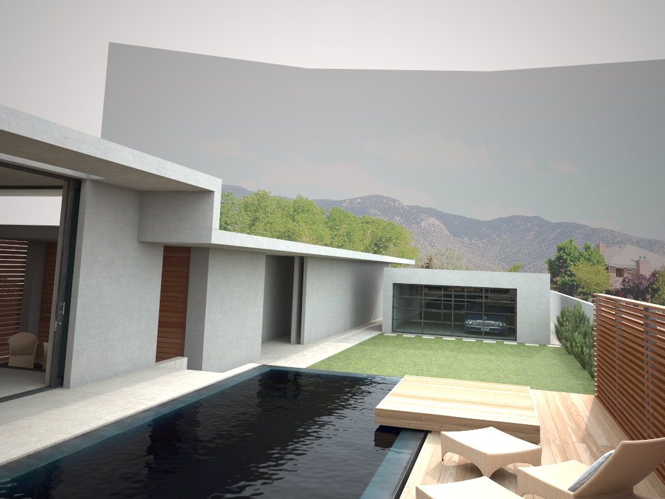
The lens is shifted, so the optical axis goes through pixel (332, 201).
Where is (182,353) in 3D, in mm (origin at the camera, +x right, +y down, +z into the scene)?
(-3464, 3496, 13223)

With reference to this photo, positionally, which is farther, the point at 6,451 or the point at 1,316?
the point at 1,316

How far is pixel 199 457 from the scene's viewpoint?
6000mm

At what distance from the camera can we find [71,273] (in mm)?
9180

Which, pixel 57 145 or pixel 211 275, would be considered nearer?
pixel 57 145

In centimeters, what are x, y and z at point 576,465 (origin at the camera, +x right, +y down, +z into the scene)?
(226, 245, 532)

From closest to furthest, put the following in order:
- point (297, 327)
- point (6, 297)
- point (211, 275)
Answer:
point (211, 275), point (6, 297), point (297, 327)

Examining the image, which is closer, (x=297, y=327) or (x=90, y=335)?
(x=90, y=335)

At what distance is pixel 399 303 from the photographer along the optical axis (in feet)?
81.4

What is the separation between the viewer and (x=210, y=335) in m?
13.1

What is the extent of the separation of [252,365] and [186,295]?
2817 millimetres

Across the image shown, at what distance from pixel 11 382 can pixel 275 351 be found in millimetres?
9417

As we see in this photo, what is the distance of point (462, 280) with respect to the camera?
24.0 m

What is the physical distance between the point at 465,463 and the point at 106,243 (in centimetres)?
664

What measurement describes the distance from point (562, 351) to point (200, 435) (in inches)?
678

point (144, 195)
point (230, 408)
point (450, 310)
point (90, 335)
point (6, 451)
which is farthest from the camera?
point (450, 310)

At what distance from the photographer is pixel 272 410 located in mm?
8004

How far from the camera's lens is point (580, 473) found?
5147mm

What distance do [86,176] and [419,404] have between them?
6142 millimetres

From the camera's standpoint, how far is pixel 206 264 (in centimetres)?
1305

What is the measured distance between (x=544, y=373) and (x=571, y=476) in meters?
11.4

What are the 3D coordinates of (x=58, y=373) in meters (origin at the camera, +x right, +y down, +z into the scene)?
(-4.26, 2.68, 8.92)

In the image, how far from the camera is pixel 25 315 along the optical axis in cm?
1422
